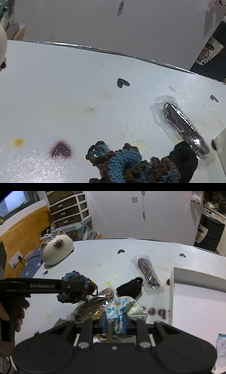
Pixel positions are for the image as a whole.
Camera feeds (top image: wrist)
How much more distant than the surface at (119, 96) is the surface at (104, 7)? Reply in plain English.
Around 61.6 centimeters, I think.
From the camera's viewpoint, is the surface at (179, 156) closer in than the blue-brown crocheted scrunchie seen at (133, 179)?
No.
What is the depth value of the surface at (175, 40)? Reply in plain English.
Close to 114.3 centimeters.
Estimate the distance from the camera to the surface at (32, 25). Reply in plain English.
Approximately 99.6 centimeters.
At what distance from the camera does the surface at (95, 0) appear? Reply in plain English.
Roughly 95.3 centimeters.
